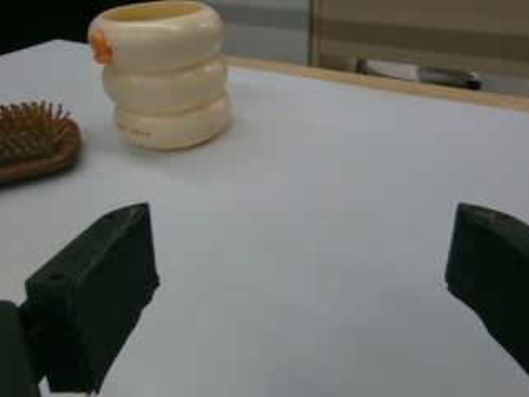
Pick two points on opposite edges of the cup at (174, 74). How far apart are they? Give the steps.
True span ≈ 9.6 cm
Edges: (102, 81), (227, 70)
Apparent span = √((227 - 102)² + (81 - 70)²) = 125 px
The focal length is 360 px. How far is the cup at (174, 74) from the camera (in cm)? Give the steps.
Distance from the camera = focal length · true span / apparent span = 360 · 9.6 / 125 = 27.6 cm
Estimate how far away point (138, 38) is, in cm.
24.0
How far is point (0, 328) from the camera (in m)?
0.057
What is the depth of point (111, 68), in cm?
26.2
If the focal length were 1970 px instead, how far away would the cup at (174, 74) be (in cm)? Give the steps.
Distance from the camera = focal length · true span / apparent span = 1970 · 9.6 / 125 = 151.3 cm
